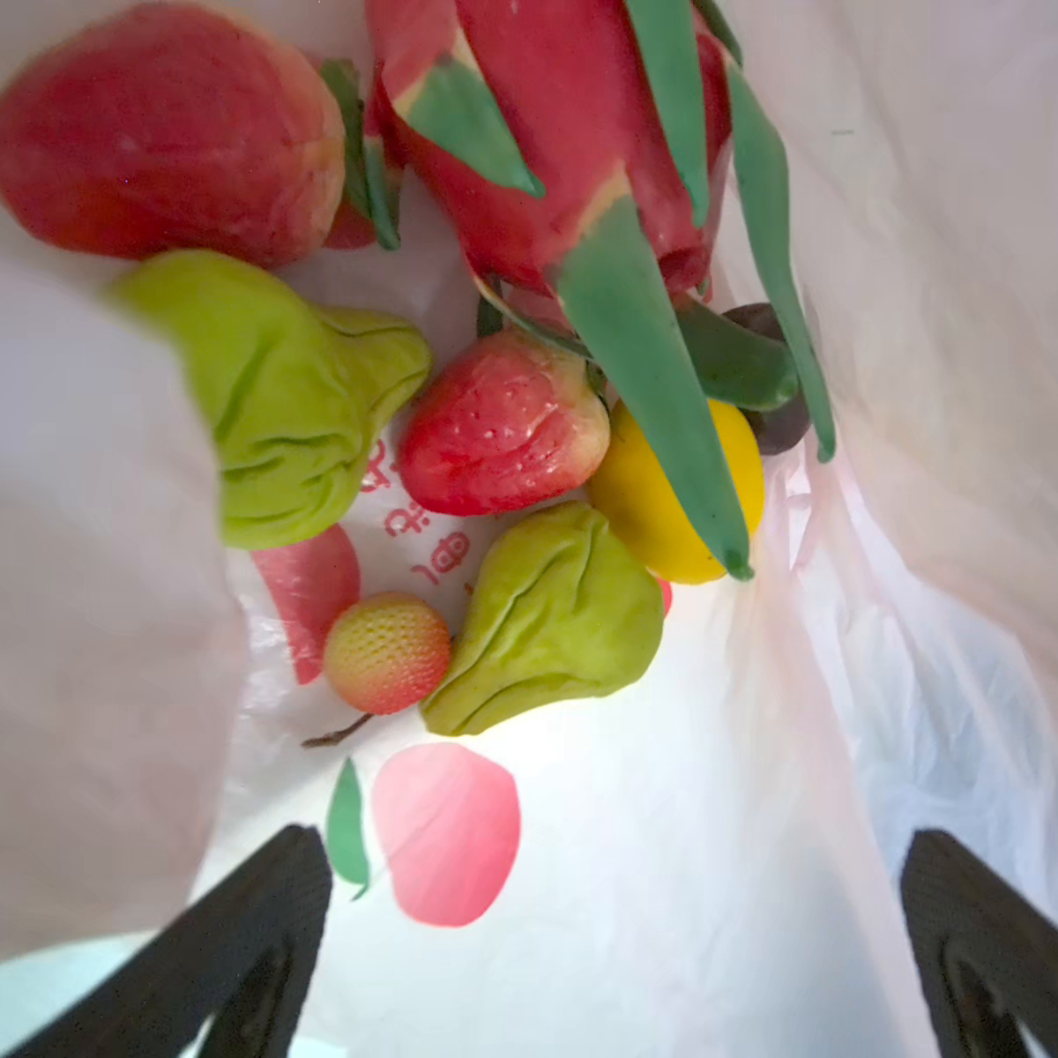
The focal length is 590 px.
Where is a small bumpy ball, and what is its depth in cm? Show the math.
Position in the image: (384, 653)
Opposite edges: (351, 605), (422, 699)
Size in pixels = √((422 − 351)² + (699 − 605)²) = 118 px
Real size ≈ 3.6 cm
Distance from the camera = focal length × real size / size in pixels = 590 × 3.6 / 118 = 18.0 cm
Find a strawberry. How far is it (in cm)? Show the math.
Position in the image: (502, 426)
Opposite edges: (400, 466), (591, 388)
Size in pixels = √((591 − 400)² + (466 − 388)²) = 206 px
Real size ≈ 7.0 cm
Distance from the camera = focal length × real size / size in pixels = 590 × 7.0 / 206 = 20.0 cm
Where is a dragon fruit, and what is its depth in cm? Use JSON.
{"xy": [578, 137], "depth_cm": 14.0}
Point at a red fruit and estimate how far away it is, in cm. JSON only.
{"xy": [167, 129], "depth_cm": 12.2}
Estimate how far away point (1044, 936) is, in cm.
7.0
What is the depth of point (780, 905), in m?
0.374
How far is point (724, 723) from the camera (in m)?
0.325
